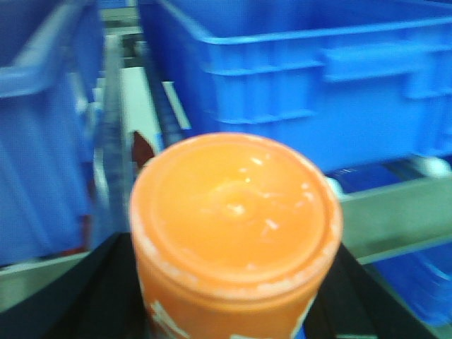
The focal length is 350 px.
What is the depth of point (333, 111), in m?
0.365
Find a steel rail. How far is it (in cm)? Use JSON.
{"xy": [395, 212], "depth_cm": 37.4}
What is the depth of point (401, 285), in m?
0.833
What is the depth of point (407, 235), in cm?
39.6
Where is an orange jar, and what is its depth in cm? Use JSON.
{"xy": [236, 212], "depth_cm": 8.2}
